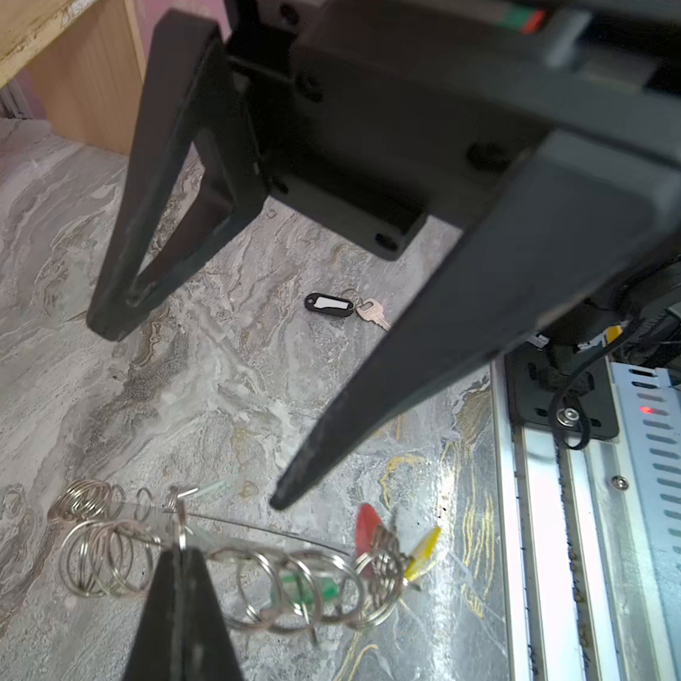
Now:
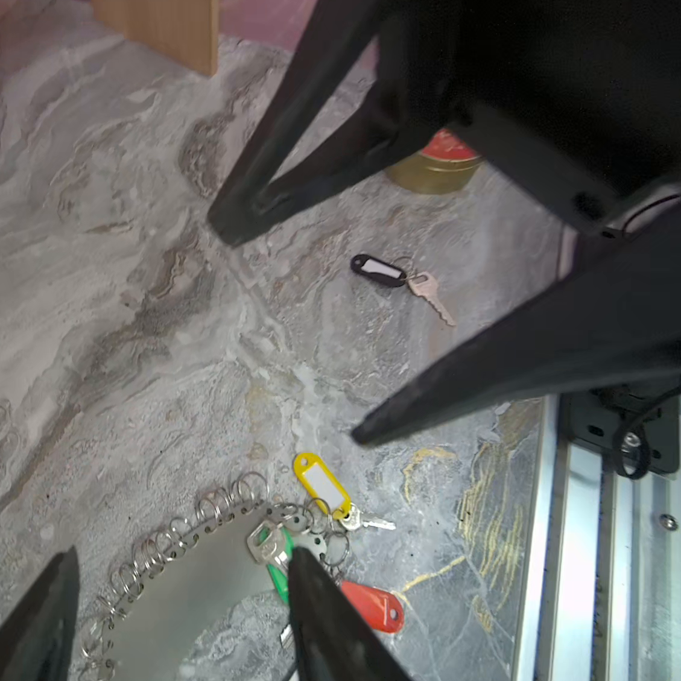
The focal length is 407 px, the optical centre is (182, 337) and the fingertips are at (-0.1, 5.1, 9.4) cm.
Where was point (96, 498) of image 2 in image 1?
[110, 560]
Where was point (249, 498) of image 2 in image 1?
[245, 534]
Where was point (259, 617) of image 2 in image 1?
[272, 644]
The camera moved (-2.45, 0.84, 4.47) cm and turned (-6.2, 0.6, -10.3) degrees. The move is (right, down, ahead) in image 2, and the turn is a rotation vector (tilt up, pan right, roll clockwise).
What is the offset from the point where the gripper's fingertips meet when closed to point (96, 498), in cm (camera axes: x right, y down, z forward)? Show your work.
Same point in image 1: (110, 560)
Lens distortion: small, but non-square pixels can throw off triangulation
Depth by eye ≈ 30.8 cm
Right of the camera ≈ -6.6 cm
Down from the camera ≈ 11.4 cm
From the fingertips = (right, down, depth) - fingertips = (-6.6, 11.4, 30.8) - (-0.1, 5.1, 9.4) = (-6.5, 6.3, 21.4) cm
Between the fingers? no
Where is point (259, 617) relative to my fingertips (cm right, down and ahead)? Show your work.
Same point in image 1: (272, 644)
Lens distortion: small, but non-square pixels can throw off triangulation
Depth by eye ≈ 27.1 cm
Right of the camera ≈ 5.1 cm
Down from the camera ≈ 17.5 cm
From the fingertips = (right, down, depth) - fingertips = (5.1, 17.5, 27.1) - (-0.1, 5.1, 9.4) = (5.2, 12.4, 17.7) cm
Between the fingers? no
